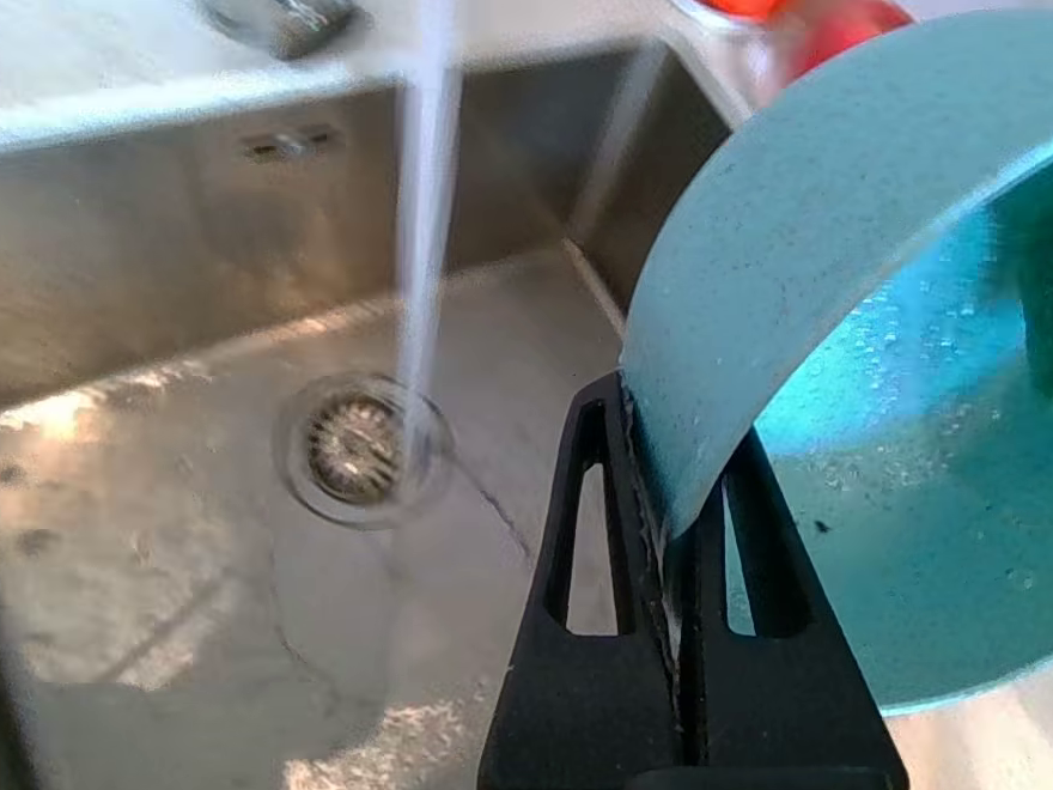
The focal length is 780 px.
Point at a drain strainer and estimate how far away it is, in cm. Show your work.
Pixel: (354, 475)
Edges: (288, 407), (432, 493)
Span in pixels = sqrt((432 - 288)^2 + (493 - 407)^2) = 168 px
Actual span ≈ 11.7 cm
Distance = focal length * actual span / span in pixels = 780 * 11.7 / 168 = 54.3 cm
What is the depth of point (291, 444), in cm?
53.5
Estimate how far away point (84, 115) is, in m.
0.350
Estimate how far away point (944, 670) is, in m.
0.152
